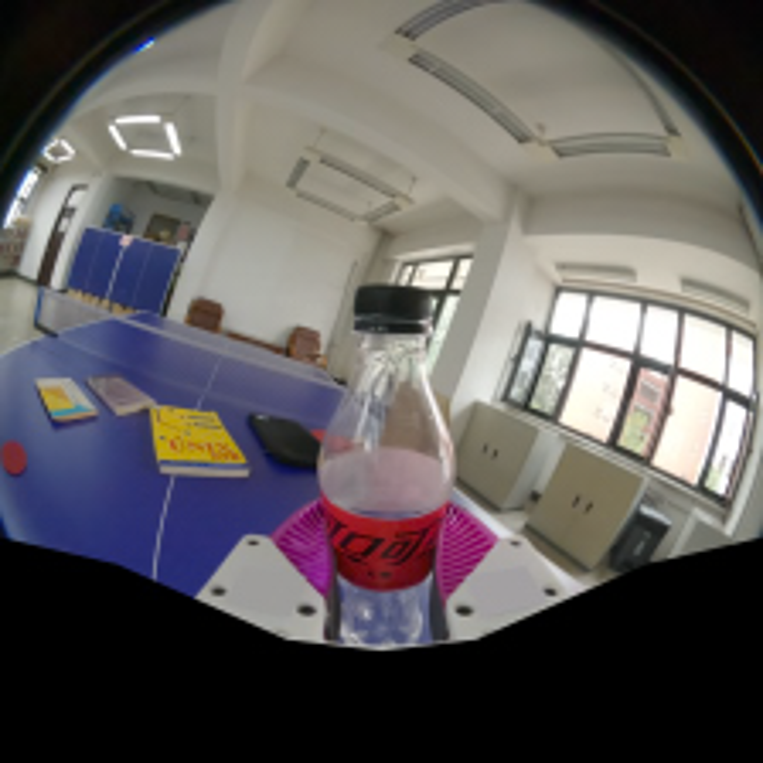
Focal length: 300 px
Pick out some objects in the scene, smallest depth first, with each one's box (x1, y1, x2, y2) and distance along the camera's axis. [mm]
1. small colorful book: [150, 405, 249, 477], 494 mm
2. black pouch: [249, 412, 320, 467], 726 mm
3. grey metal cabinet: [528, 443, 644, 569], 1937 mm
4. grey metal cabinet: [456, 402, 555, 508], 2792 mm
5. brown leather chair: [184, 296, 225, 334], 4573 mm
6. brown leather chair: [286, 327, 327, 368], 5807 mm

